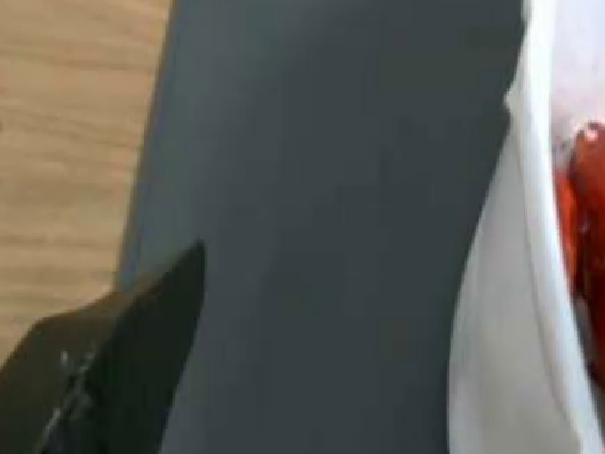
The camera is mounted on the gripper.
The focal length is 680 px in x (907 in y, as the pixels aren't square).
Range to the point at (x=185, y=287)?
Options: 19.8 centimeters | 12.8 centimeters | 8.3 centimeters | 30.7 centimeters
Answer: 12.8 centimeters
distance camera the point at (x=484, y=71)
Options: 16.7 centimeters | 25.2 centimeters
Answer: 25.2 centimeters
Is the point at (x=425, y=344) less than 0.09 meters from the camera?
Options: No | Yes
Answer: No
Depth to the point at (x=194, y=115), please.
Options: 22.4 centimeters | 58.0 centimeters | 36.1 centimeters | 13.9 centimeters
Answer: 22.4 centimeters
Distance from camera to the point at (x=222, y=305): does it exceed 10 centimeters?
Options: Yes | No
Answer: Yes
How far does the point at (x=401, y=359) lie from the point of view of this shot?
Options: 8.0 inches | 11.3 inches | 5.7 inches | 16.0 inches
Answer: 8.0 inches
